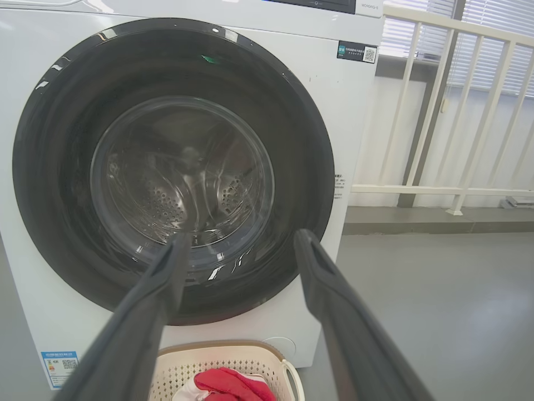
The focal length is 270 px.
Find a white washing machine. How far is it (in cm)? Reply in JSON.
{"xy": [168, 110], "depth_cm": 41.6}
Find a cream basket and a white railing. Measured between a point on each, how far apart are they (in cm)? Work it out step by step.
Cream basket: pixel (250, 357), depth ≈ 59.1 cm
White railing: pixel (529, 188), depth ≈ 183.4 cm
Difference in the image plane ≈ 205.8 cm
Depth difference = 183.4 - 59.1 = 124.3 cm
Total distance = √(difference in the image plane² + depth difference²) = √(205.8² + 124.3²) = 240.4 cm
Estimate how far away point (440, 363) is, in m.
0.731
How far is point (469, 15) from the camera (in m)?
1.389
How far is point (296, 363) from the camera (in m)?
0.660
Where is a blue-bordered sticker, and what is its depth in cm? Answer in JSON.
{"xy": [59, 361], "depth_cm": 54.3}
